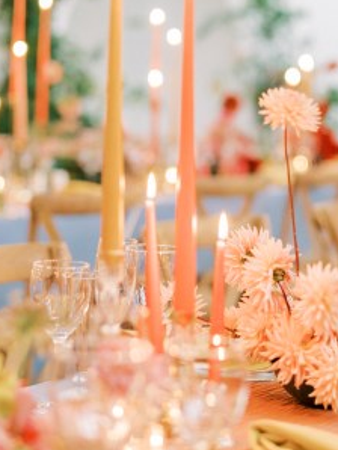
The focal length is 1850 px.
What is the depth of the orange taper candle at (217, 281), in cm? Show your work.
Opposite edges: (221, 212), (216, 335)
True size ≈ 9.6 cm
Size in pixels = √((221 − 216)² + (335 − 212)²) = 123 px
Distance = focal length × true size / size in pixels = 1850 × 9.6 / 123 = 144.4 cm
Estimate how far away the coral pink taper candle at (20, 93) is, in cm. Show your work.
Opposite edges: (19, 40), (19, 145)
True size ≈ 20.6 cm
Size in pixels = 145 − 40 = 105 px
Distance = focal length × true size / size in pixels = 1850 × 20.6 / 105 = 363.0 cm
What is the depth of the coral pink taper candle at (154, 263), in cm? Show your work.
Opposite edges: (148, 174), (158, 352)
True size ≈ 13.7 cm
Size in pixels = √((158 − 148)² + (352 − 174)²) = 178 px
Distance = focal length × true size / size in pixels = 1850 × 13.7 / 178 = 142.4 cm
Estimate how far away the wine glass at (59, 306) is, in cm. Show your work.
Opposite edges: (60, 260), (60, 346)
True size ≈ 7.3 cm
Size in pixels = 346 − 260 = 86 px
Distance = focal length × true size / size in pixels = 1850 × 7.3 / 86 = 157.0 cm
